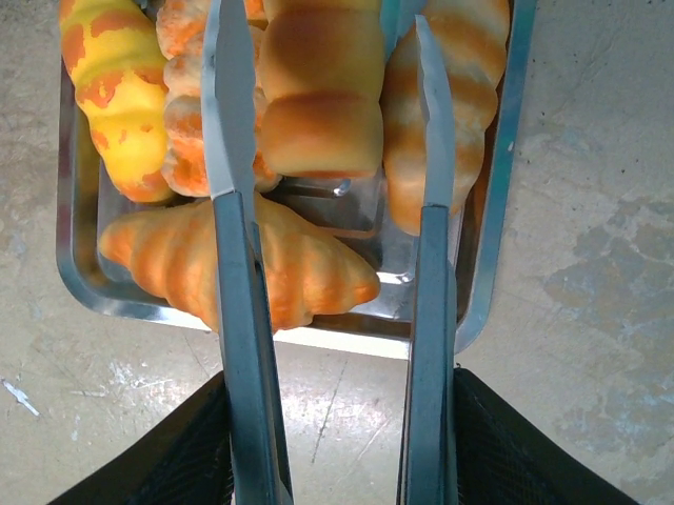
estimated depth of point (171,185) (centimeters) = 20.6
point (278,87) depth value (centimeters) = 16.6
far object point (658,157) vs point (280,119) = point (658,157)
range to point (86,348) (centimeters) = 26.8
distance camera to point (187,53) (centimeters) = 19.1
point (530,413) distance to camera (centimeters) = 23.9
